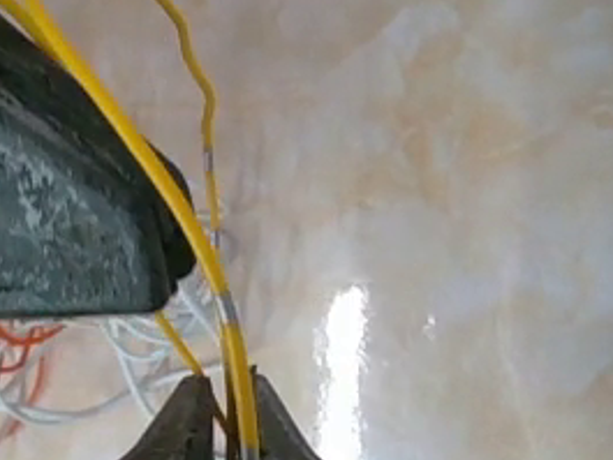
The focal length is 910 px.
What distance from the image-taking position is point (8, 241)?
3.57 inches

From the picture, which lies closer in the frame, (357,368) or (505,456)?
(505,456)

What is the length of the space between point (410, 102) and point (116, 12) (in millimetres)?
111

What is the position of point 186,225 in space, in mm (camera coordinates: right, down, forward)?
(-13, 0, 95)

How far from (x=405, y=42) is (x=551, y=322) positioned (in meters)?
0.08

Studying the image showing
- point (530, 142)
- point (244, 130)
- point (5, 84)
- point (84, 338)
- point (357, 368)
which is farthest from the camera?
point (84, 338)

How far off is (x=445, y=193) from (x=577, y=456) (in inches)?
2.73

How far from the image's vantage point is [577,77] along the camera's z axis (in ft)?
0.69

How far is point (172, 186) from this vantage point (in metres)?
0.09

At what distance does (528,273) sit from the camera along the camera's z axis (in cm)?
21.5

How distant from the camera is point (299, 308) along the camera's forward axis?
0.824ft

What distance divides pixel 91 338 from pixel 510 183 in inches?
5.95

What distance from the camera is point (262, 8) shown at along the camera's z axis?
259mm

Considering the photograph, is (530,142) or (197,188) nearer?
(530,142)

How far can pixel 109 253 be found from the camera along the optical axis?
8.9 centimetres

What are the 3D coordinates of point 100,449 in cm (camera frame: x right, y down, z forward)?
(-6.9, 7.3, 29.5)

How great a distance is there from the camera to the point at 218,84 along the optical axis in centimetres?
26.7

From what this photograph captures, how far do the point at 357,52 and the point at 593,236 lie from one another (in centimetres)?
7.8

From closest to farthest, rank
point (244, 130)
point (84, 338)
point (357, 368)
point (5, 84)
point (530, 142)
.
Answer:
point (5, 84), point (530, 142), point (357, 368), point (244, 130), point (84, 338)

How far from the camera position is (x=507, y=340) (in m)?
0.22

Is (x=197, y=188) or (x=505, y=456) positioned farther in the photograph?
(x=197, y=188)

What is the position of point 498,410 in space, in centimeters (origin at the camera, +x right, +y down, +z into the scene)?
(4.6, 4.3, 21.9)

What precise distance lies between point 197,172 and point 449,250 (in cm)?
8.5
